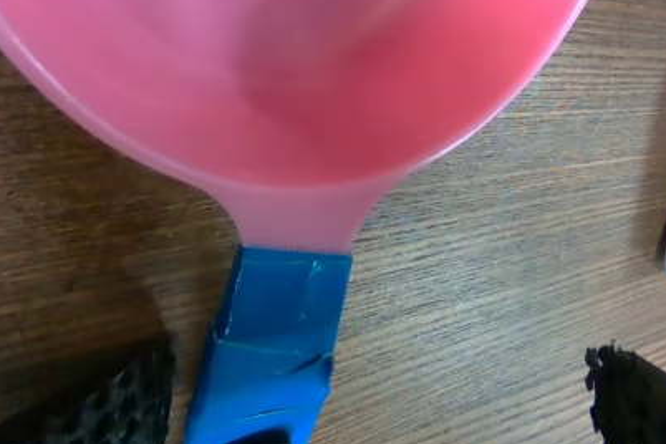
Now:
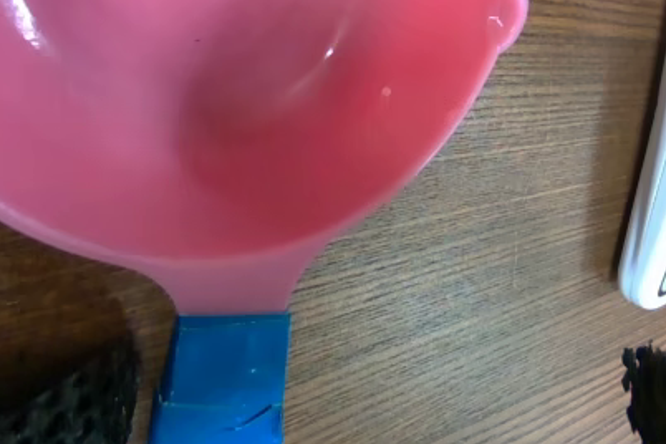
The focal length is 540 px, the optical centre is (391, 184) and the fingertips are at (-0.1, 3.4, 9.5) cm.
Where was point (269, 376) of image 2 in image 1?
[323, 324]
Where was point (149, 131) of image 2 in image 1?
[212, 54]
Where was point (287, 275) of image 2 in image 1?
[352, 215]
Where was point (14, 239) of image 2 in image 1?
[68, 162]
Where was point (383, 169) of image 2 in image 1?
[458, 108]
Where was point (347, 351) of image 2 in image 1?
[391, 311]
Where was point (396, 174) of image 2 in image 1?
[472, 113]
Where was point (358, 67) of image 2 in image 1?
out of view
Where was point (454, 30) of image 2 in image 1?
out of view
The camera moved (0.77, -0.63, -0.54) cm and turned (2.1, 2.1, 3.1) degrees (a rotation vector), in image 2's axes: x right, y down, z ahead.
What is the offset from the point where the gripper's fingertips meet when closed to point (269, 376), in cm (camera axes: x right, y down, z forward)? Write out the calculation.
Match in image 1: (323, 324)
Lens distortion: small
Without the rotation = (323, 324) rotated by (-2.1, -2.1, -3.1) degrees = (310, 350)
Shift in x = 310 - 269 = 41 px
Pixels from centre = 310 - 391 = -81 px
Depth = (focal length * move right - pixels from centre * move ahead) / shift = (540 * 0.77 - (-81) * (-0.54)) / 41 = (415.8 - 43.74) / 41 = 372.06 / 41 = 9.1 cm
Right of the camera = (x - centre x) * depth / focal length = (269 - 391) * 9.1 / 540 = -2.1 cm
Down from the camera = (y - centre y) * depth / focal length = (376 - 184) * 9.1 / 540 = 3.2 cm
From the fingertips = (right, down, depth) - fingertips = (-2.1, 3.2, 9.1) - (-0.1, 3.4, 9.5) = (-2.0, -0.2, -0.4) cm
If I closed now, would that point be between the fingertips? yes
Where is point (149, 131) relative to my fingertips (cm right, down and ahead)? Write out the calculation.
Match in image 1: (212, 54)
Lens distortion: small
Without the rotation = (212, 54) rotated by (-2.1, -2.1, -3.1) degrees = (185, 84)
Shift in y = 84 - 131 = -47 px
Pixels from centre = 84 - 184 = -100 px
Depth = (focal length * move down - pixels from centre * move ahead) / shift = (540 * (-0.63) - (-100) * (-0.54)) / (-47) = (-340.2 - 54) / (-47) = -394.2 / (-47) = 8.4 cm
Right of the camera = (x - centre x) * depth / focal length = (149 - 391) * 8.4 / 540 = -3.8 cm
Down from the camera = (y - centre y) * depth / focal length = (131 - 184) * 8.4 / 540 = -0.8 cm
From the fingertips = (right, down, depth) - fingertips = (-3.8, -0.8, 8.4) - (-0.1, 3.4, 9.5) = (-3.7, -4.2, -1.1) cm
If I closed now, would that point be between the fingertips? no
